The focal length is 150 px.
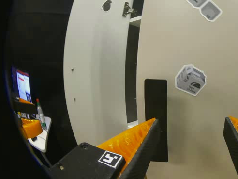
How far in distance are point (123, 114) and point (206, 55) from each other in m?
0.471

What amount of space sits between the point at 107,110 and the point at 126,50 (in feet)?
0.944

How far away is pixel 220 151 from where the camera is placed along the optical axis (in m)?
0.257

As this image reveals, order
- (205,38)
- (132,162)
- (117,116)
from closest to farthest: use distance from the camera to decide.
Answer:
(132,162) → (205,38) → (117,116)

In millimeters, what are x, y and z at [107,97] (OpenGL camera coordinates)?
(-50, -35, -582)

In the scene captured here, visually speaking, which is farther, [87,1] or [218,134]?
[87,1]

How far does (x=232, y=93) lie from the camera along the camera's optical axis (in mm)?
220

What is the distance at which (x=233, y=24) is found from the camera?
19.1 cm

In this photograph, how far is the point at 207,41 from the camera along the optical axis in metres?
0.234

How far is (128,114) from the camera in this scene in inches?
26.01

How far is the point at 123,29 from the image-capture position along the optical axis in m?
0.552

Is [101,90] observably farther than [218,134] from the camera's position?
Yes

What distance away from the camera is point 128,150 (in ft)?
0.348

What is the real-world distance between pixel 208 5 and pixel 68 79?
1.562 feet

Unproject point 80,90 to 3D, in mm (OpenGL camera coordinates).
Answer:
(-146, -9, -513)

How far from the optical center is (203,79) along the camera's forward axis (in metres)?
0.254

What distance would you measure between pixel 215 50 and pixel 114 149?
0.870 ft
